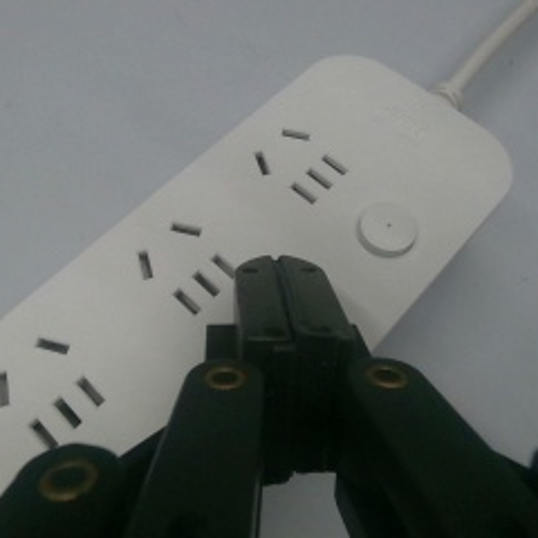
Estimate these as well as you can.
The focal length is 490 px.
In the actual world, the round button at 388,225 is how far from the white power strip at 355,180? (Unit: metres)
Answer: Approx. 0.016 metres
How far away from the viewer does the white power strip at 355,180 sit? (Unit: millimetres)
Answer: Approx. 129 millimetres
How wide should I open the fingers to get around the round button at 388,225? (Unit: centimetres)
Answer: Approx. 1.4 centimetres
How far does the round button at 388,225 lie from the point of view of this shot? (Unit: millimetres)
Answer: Approx. 122 millimetres
